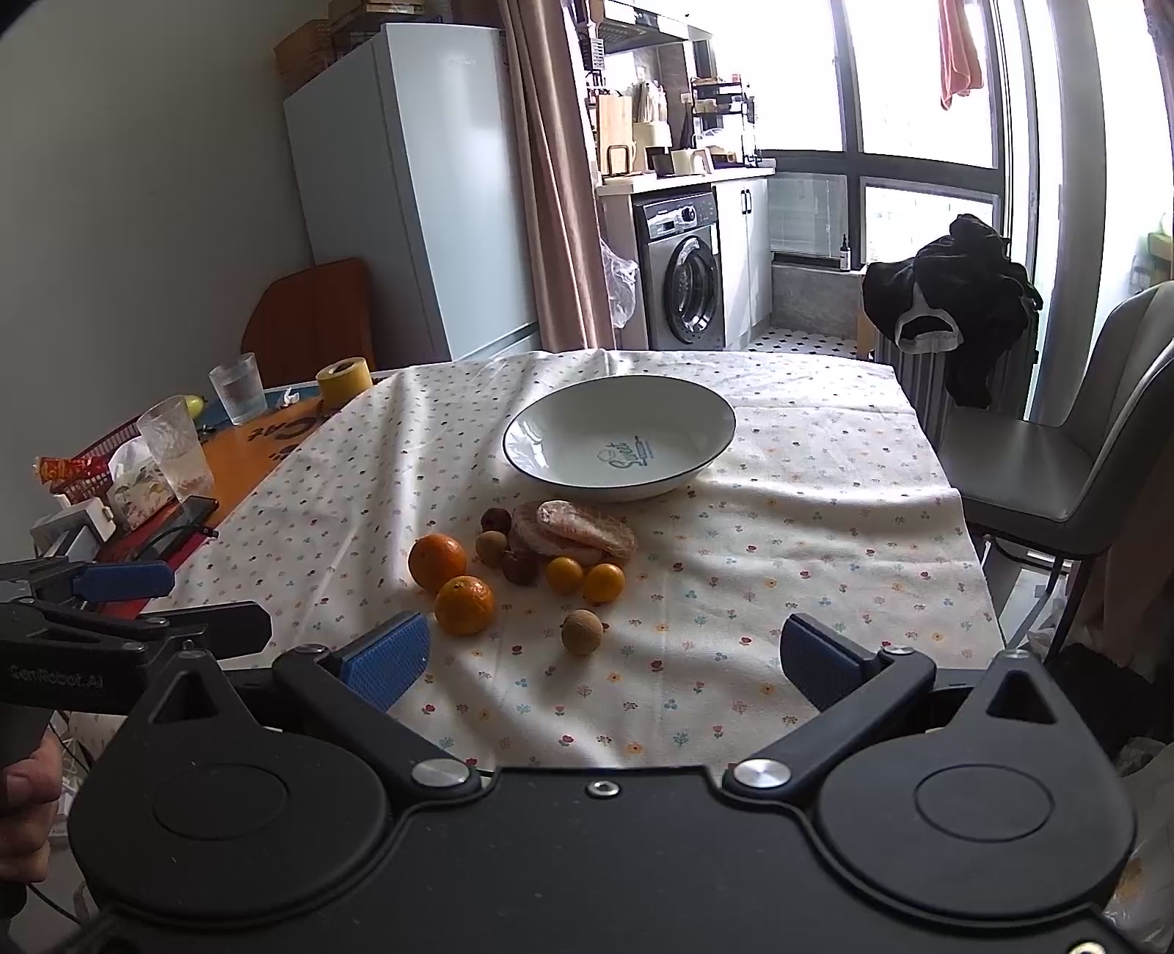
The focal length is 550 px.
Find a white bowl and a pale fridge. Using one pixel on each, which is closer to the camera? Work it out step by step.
White bowl: pixel (633, 435), depth: about 52.9 cm
Pale fridge: pixel (401, 137), depth: about 96.2 cm
Compare the depths: 52.9 < 96.2
Closer to the camera: white bowl
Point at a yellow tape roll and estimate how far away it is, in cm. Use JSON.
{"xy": [344, 379], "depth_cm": 71.3}
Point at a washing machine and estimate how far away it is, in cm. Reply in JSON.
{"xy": [674, 230], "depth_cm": 187.1}
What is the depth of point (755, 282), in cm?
262.5
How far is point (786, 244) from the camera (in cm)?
274.7
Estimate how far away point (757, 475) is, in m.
0.458
